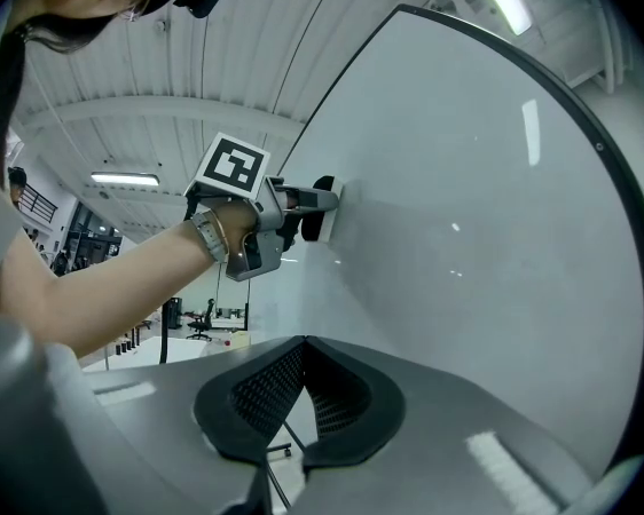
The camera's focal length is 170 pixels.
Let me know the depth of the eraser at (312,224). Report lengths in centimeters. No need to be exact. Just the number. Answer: 27
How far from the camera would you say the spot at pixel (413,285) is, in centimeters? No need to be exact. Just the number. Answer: 14
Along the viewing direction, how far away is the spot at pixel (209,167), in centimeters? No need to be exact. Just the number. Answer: 14
